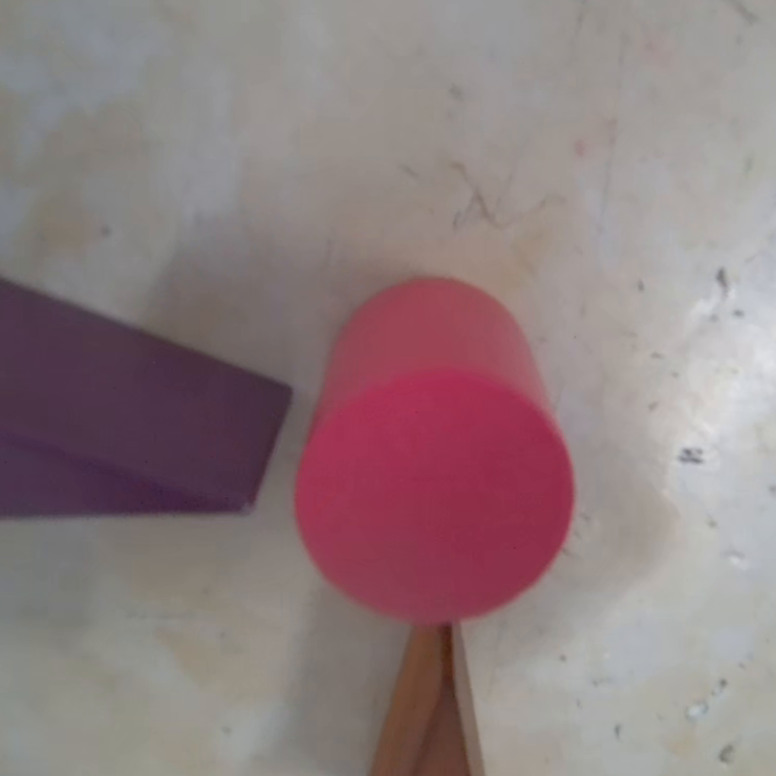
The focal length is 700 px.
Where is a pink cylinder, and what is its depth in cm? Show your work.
Pixel: (434, 472)
Opposite edges: (314, 418), (574, 490)
Size in pixels = sqrt((574 - 314)^2 + (490 - 418)^2) = 270 px
Real size: about 2.7 cm
Depth = focal length * real size / size in pixels = 700 * 2.7 / 270 = 7.0 cm
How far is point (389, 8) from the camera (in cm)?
7.9
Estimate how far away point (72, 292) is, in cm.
9.2
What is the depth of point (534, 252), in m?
0.092
